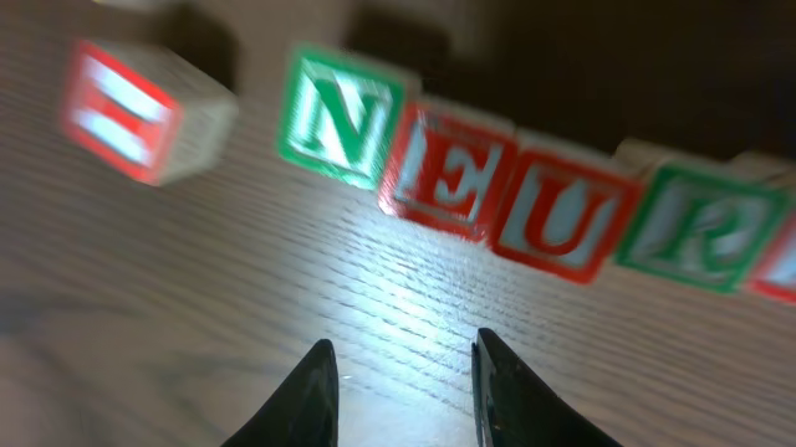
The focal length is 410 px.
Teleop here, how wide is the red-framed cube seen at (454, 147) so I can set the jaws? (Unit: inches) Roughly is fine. 1 in
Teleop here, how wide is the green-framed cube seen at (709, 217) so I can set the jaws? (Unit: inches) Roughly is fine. 1 in
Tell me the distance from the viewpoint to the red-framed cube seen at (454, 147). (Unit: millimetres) 100 mm
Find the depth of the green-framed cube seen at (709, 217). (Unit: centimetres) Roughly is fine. 9 cm
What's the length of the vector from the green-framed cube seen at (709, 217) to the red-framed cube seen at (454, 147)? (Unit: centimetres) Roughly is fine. 6 cm
